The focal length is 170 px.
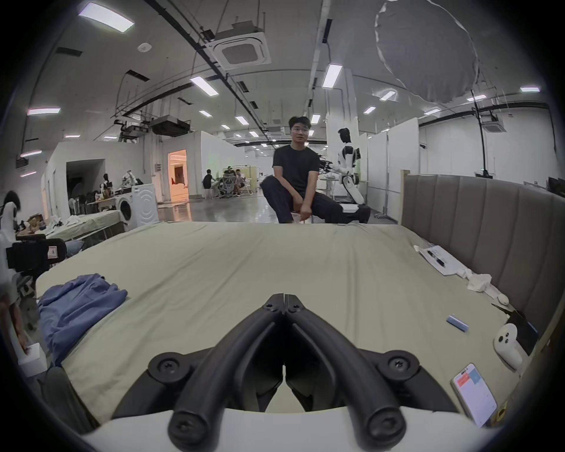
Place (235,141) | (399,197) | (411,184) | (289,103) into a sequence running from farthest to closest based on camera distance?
(235,141) > (289,103) > (399,197) > (411,184)

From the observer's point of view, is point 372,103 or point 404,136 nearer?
point 404,136

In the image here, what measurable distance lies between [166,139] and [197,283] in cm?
866.8

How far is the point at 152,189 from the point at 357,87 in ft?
24.680

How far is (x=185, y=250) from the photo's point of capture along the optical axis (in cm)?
64.7

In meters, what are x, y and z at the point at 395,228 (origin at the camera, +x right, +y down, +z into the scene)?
(0.715, 0.011, 0.904)

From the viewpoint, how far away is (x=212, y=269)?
1.679 feet

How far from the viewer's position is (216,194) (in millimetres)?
6569

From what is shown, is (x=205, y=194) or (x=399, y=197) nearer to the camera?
(x=399, y=197)

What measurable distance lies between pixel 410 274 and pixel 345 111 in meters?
6.494

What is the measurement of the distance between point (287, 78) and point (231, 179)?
464.0cm

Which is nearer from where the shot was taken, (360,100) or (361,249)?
(361,249)

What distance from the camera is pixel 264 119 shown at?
7244 mm

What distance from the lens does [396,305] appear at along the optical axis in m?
0.318

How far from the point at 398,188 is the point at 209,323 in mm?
3246

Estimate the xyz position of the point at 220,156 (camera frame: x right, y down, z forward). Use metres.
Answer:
(-2.934, -3.330, 7.234)

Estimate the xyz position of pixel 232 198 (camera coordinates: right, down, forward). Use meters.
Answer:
(-1.994, -1.127, 6.446)

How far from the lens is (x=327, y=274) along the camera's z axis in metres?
0.488

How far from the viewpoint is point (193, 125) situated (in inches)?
241.75

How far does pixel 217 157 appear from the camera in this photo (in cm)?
708.0

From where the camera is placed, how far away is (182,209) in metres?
4.754

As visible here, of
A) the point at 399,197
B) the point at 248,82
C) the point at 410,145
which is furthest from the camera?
the point at 248,82

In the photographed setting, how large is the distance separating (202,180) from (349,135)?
6.095m
